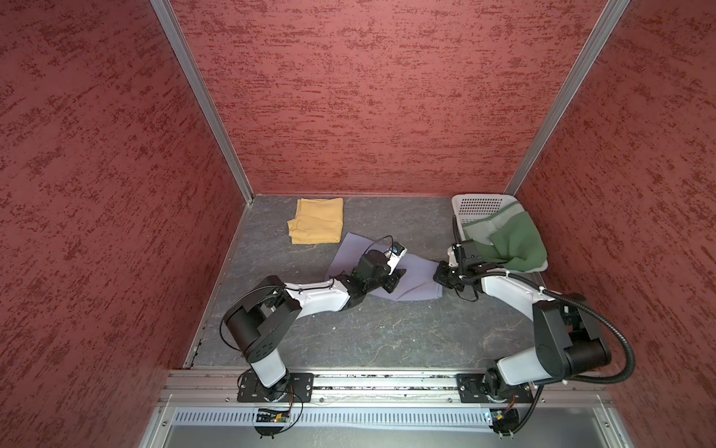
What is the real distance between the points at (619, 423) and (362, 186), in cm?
111.9
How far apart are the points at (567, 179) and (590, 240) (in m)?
0.23
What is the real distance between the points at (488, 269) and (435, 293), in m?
0.25
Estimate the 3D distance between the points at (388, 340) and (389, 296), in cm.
13.9
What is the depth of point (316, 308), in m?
0.57
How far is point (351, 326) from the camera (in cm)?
86.7
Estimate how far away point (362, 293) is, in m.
0.69
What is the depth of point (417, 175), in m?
1.19
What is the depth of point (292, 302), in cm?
48.0
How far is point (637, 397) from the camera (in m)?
0.67
